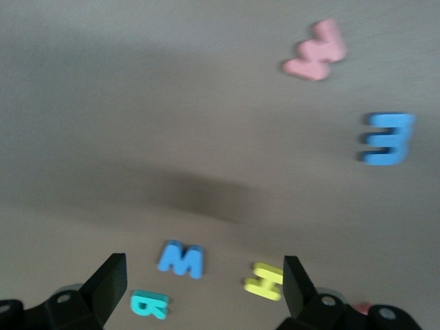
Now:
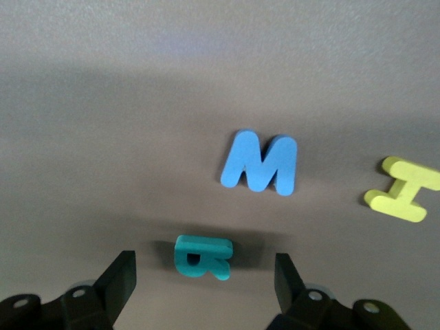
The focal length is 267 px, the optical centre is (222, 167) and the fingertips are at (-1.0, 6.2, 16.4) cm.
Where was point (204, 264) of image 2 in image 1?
[149, 309]
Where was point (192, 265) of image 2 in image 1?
[142, 309]
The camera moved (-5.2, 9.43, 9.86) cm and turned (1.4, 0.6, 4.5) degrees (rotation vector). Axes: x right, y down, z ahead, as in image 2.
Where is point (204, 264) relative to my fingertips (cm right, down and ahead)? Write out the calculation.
Match in image 1: (149, 309)
Lens distortion: small
With the camera's turn undone = (149, 309) rotated by (-1.4, -0.6, -4.5) degrees = (157, 323)
Parallax in y = 323 - 264 = 59 px
Pixels from centre = 323 - 167 = 156 px
Depth = (focal length × move down - pixels from centre × move ahead) / parallax = (267 × 9.43 - 156 × 9.86) / 59 = (2517.81 - 1538.16) / 59 = 979.65 / 59 = 16.6 cm
Right of the camera = (x - centre x) × depth / focal length = (204 - 222) × 16.6 / 267 = -1.1 cm
Down from the camera = (y - centre y) × depth / focal length = (264 - 167) × 16.6 / 267 = 6.0 cm
From the fingertips = (right, down, depth) - fingertips = (-1.1, 6.0, 16.6) - (-1.0, 6.2, 16.4) = (-0.1, -0.2, 0.2) cm
If I closed now, would that point be between the fingertips? yes
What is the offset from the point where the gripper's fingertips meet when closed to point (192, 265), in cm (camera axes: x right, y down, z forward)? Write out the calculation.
Match in image 1: (142, 309)
Lens distortion: small
With the camera's turn undone = (142, 309) rotated by (-1.4, -0.6, -4.5) degrees = (150, 324)
Parallax in y = 324 - 265 = 59 px
Pixels from centre = 324 - 167 = 157 px
Depth = (focal length × move down - pixels from centre × move ahead) / parallax = (267 × 9.43 - 157 × 9.86) / 59 = (2517.81 - 1548.02) / 59 = 969.79 / 59 = 16.4 cm
Right of the camera = (x - centre x) × depth / focal length = (192 - 222) × 16.4 / 267 = -1.8 cm
Down from the camera = (y - centre y) × depth / focal length = (265 - 167) × 16.4 / 267 = 6.0 cm
From the fingertips = (right, down, depth) - fingertips = (-1.8, 6.0, 16.4) - (-1.0, 6.2, 16.4) = (-0.8, -0.2, 0.0) cm
If I closed now, would that point be between the fingertips? yes
